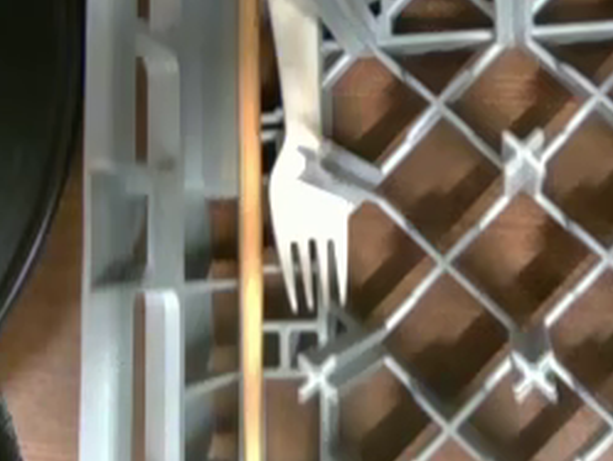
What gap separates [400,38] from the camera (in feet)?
0.897

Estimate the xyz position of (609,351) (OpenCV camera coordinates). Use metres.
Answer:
(0.105, 0.042, 0.271)

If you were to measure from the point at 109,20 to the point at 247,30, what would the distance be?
0.252 feet

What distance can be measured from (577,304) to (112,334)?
0.512 ft

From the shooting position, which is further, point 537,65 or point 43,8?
point 43,8

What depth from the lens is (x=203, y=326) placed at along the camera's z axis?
27.9cm

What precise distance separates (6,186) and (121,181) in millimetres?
133

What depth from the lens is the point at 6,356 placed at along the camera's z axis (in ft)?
1.088

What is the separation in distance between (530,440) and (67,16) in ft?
0.783

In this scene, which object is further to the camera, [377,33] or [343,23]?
[377,33]

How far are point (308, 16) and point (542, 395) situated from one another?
6.06 inches

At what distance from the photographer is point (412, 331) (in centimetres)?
28.7

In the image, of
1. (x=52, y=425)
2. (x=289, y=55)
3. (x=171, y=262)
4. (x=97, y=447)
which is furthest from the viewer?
(x=52, y=425)

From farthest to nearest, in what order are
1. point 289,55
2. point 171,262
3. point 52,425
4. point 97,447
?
point 52,425
point 289,55
point 171,262
point 97,447

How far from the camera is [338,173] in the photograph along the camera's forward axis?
215 millimetres

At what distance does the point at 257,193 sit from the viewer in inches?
11.03

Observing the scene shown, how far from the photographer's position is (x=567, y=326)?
0.275 m

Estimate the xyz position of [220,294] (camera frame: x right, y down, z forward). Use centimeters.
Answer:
(-3.0, 2.2, 29.3)

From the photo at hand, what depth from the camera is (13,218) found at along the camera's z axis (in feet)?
1.081

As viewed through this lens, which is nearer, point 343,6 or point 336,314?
point 343,6

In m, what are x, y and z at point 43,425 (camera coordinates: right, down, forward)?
(-0.099, 0.073, 0.327)

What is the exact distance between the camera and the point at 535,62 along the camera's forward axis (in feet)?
0.911

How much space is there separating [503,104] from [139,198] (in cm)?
13.4
